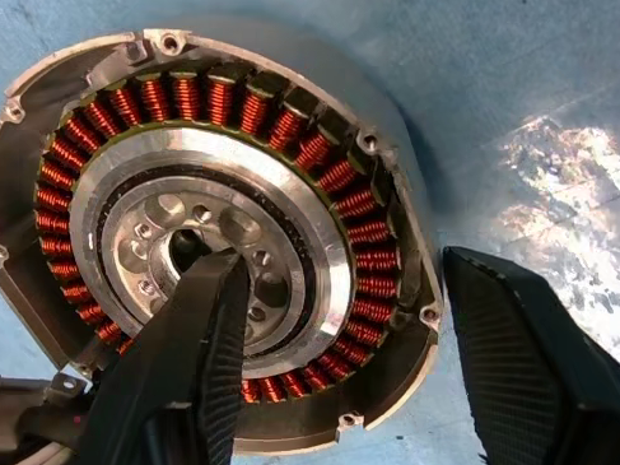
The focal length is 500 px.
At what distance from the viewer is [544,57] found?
0.299 ft

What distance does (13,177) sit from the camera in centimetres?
10.9

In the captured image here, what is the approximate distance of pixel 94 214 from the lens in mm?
106

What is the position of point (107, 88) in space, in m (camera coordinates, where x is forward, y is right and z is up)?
(0.093, -0.038, 0.027)

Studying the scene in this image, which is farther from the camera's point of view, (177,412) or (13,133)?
(13,133)

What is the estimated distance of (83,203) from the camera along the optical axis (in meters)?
0.10

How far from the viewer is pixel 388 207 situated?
0.10 meters

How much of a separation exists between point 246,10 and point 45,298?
8.2 cm

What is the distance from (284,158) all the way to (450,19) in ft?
0.13

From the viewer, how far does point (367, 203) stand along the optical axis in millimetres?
93

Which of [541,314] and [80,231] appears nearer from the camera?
[541,314]

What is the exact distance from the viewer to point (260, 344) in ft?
0.37

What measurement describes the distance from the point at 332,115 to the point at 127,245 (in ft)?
0.17

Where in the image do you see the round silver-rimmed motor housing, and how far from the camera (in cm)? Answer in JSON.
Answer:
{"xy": [169, 212], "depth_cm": 10.2}

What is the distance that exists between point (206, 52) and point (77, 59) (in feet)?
0.09

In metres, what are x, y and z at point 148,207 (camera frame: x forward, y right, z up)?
(0.102, -0.033, 0.005)

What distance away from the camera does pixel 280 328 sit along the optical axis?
0.11 m

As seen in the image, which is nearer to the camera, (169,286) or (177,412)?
(177,412)
